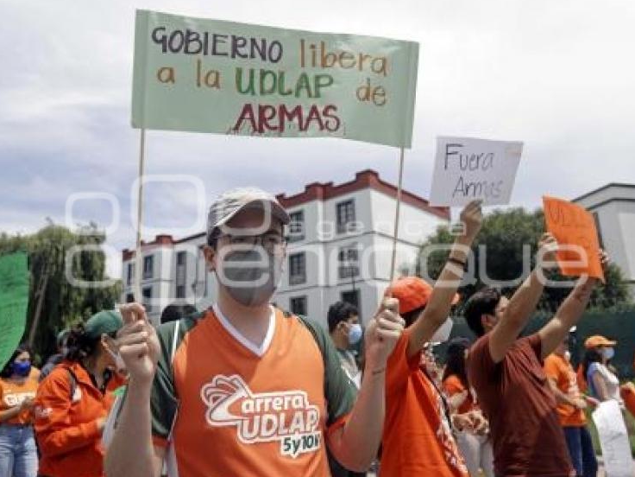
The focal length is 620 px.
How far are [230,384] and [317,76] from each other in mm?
1606

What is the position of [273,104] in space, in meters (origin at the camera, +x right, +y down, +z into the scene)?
(-0.20, -0.61, 2.84)

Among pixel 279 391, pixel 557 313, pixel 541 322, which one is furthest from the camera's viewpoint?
pixel 541 322

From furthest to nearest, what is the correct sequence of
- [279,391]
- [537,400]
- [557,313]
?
1. [557,313]
2. [537,400]
3. [279,391]

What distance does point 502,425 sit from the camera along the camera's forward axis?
3.45 m

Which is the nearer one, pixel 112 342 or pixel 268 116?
pixel 268 116

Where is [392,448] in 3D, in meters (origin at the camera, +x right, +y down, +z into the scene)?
(0.34, 0.95, 2.82)

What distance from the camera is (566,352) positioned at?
689 cm

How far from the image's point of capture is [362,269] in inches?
1497

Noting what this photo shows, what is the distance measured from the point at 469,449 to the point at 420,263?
1078 inches

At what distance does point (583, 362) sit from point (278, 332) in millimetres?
8204

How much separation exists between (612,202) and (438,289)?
131ft

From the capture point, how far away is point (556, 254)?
12.4 feet

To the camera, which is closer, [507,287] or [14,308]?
[14,308]

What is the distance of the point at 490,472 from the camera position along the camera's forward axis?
5.98 metres

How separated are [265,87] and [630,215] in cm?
4095

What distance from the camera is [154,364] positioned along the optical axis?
1719 millimetres

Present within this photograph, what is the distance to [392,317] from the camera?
205 centimetres

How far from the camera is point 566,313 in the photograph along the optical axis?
13.2 ft

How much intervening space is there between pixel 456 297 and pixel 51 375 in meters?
2.39

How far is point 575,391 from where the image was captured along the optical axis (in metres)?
6.17

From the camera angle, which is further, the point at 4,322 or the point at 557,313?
the point at 557,313

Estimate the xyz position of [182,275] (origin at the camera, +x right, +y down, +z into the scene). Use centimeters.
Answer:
(-1079, 293, 4945)
